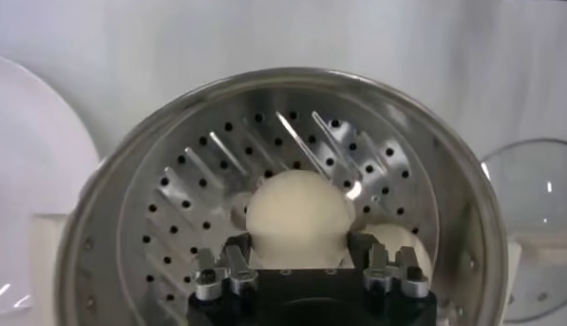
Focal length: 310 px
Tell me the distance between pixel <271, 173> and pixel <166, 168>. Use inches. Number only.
3.3
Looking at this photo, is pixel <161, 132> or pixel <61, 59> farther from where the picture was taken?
pixel <61, 59>
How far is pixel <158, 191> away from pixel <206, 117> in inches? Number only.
2.9
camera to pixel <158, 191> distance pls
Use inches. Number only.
10.0
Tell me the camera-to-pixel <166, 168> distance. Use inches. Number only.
9.9
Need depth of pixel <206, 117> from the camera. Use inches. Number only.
9.7
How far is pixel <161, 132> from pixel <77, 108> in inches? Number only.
8.0
